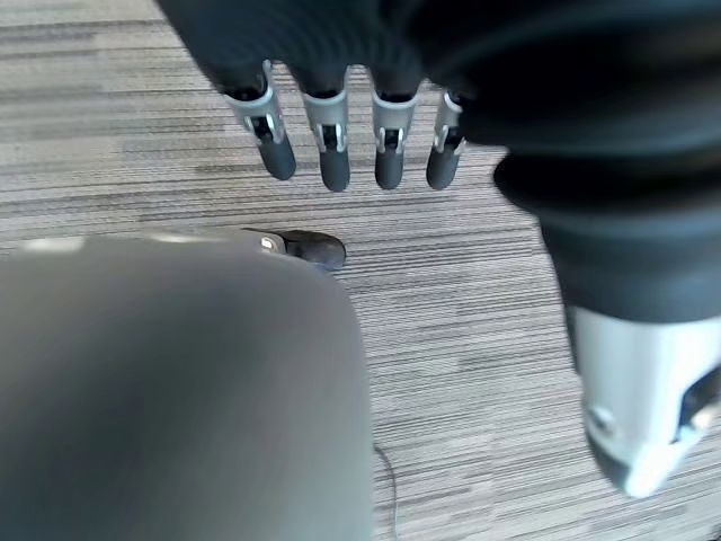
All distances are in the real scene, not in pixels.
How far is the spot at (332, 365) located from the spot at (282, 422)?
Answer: About 4.0cm.
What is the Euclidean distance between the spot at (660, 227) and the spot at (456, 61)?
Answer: About 4.7cm.
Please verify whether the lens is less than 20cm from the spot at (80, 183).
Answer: No.
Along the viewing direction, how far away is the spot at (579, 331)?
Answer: About 9.2cm.
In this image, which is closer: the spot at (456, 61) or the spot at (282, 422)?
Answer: The spot at (456, 61).
